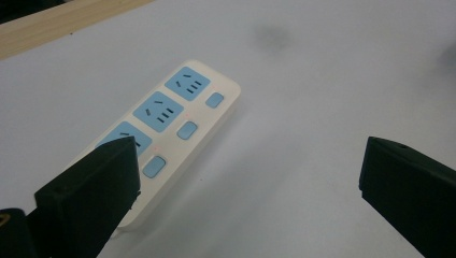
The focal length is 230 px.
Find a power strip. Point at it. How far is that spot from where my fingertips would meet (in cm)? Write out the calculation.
Where the fingertips would meet: at (248, 144), depth ≈ 11.4 cm
Power strip: at (173, 120), depth ≈ 20.9 cm
Ahead = object depth - fingertip depth = 20.9 - 11.4 = 9.5 cm
Right of the fingertips ≈ -5.8 cm
Down from the fingertips ≈ -1.5 cm
Total distance = √(ahead² + right² + down²) = √(9.5² + (-5.8)² + (-1.5)²) = 11.2 cm
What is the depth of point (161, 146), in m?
0.196
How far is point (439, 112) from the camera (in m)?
0.291
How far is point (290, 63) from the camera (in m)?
0.303
